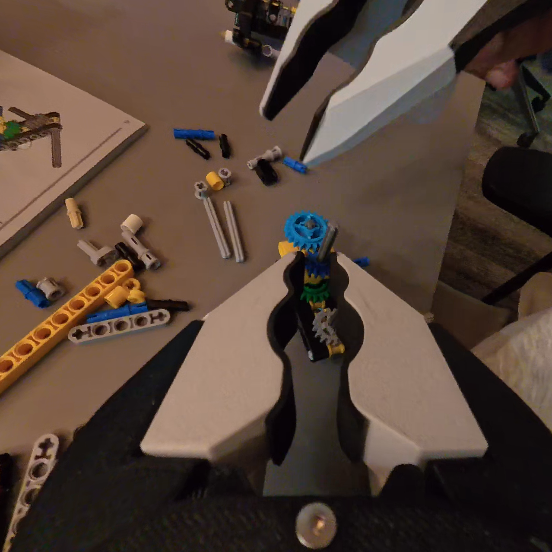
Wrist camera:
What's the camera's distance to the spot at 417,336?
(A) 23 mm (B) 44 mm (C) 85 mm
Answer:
C
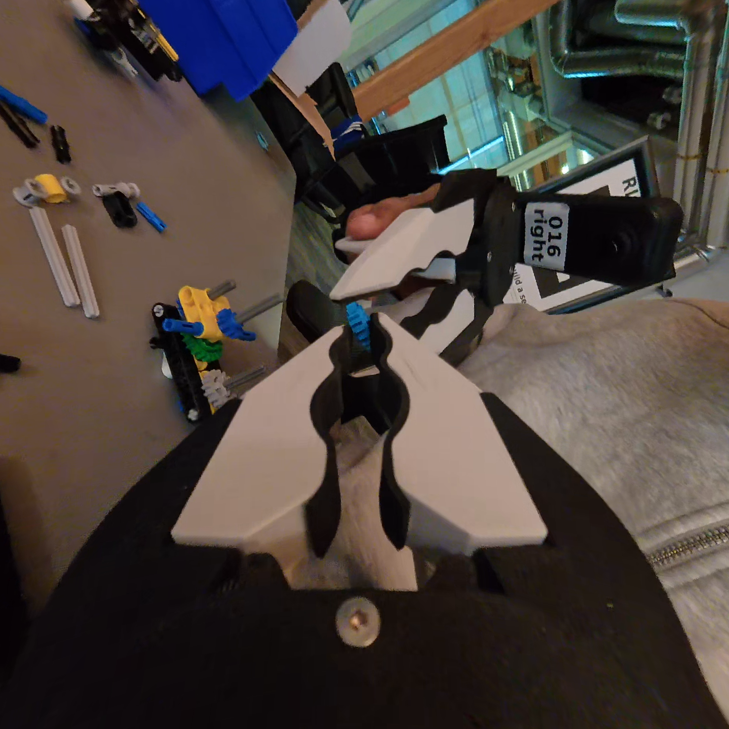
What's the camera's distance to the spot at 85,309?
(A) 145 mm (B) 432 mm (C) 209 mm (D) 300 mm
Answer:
A
